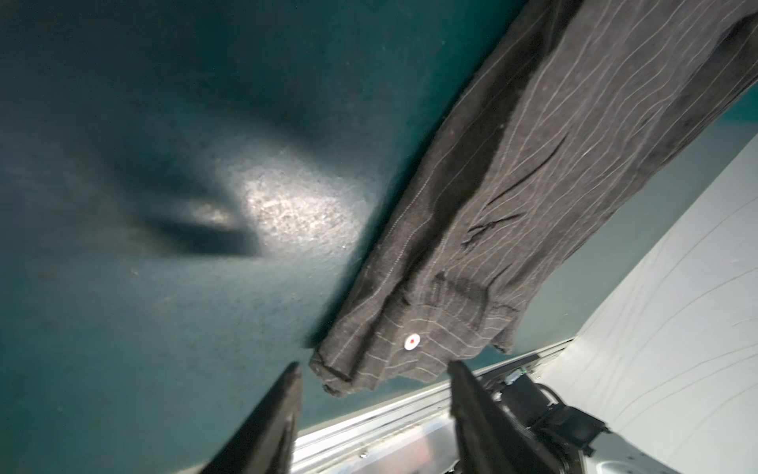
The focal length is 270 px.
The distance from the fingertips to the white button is 7.4 centimetres.
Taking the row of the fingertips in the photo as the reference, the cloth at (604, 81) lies above it.
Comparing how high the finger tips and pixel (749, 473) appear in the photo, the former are higher.
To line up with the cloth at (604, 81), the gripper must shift right.
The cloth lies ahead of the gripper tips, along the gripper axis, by 8.4 centimetres.
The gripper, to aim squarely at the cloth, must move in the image up.
